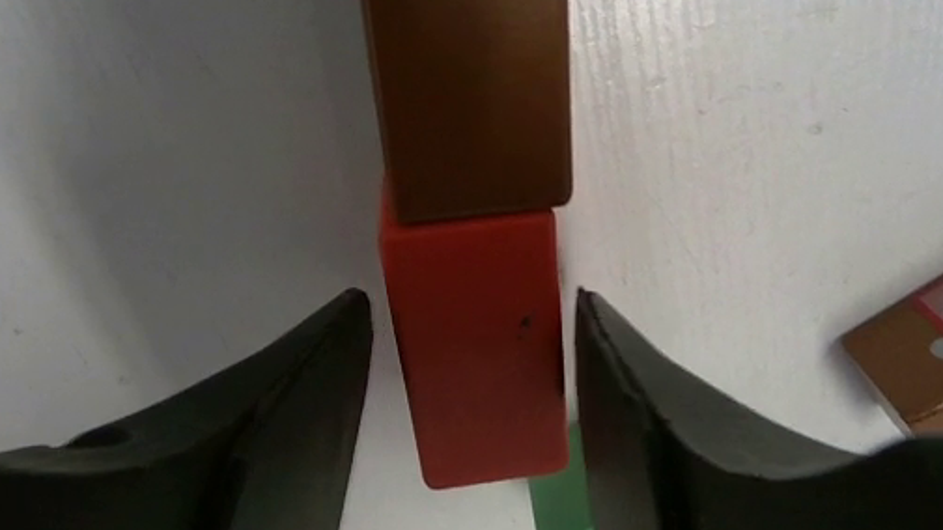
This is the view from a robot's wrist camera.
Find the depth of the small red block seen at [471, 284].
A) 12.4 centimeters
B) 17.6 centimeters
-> A
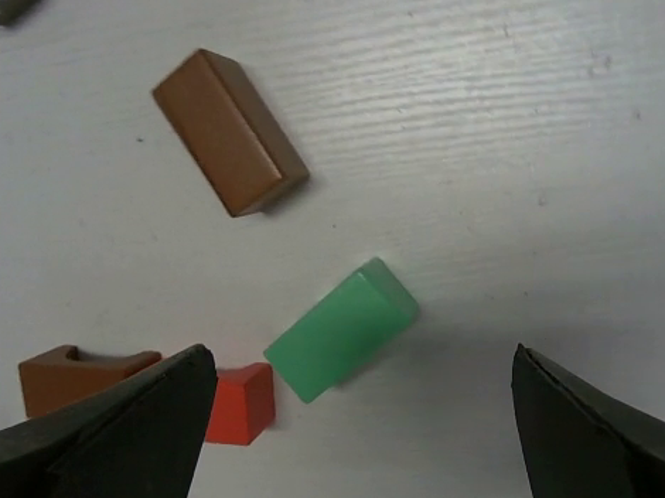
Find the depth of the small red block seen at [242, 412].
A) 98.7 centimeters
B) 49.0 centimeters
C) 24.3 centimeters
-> C
